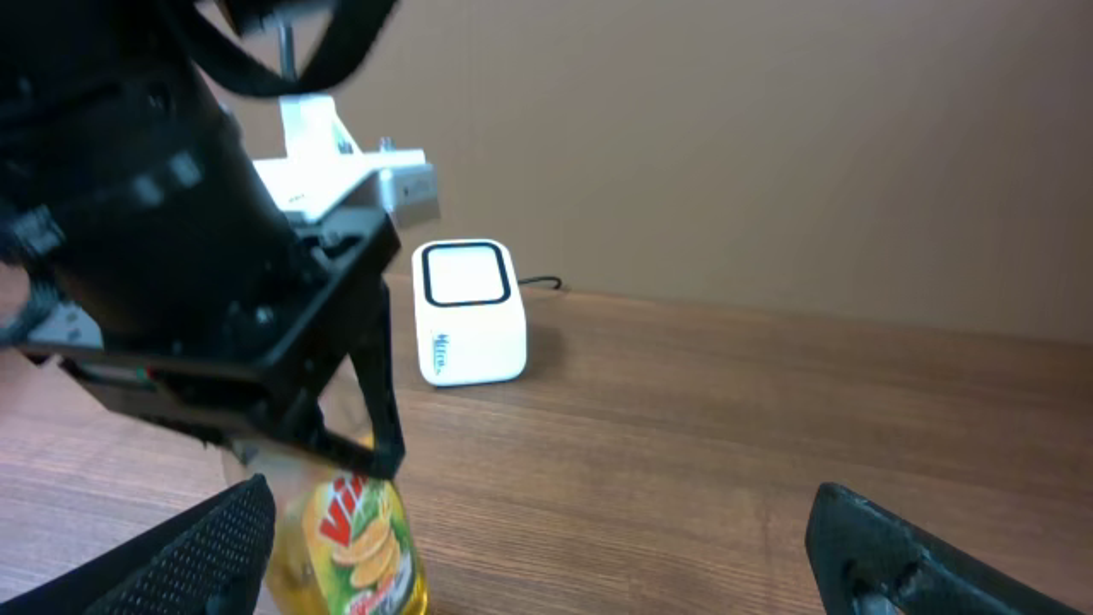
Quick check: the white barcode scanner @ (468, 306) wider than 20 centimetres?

no

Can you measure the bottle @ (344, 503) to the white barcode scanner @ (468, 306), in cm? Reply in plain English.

My estimate is 29.9 centimetres.

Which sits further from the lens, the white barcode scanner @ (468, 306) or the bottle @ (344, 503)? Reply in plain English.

The white barcode scanner is farther.

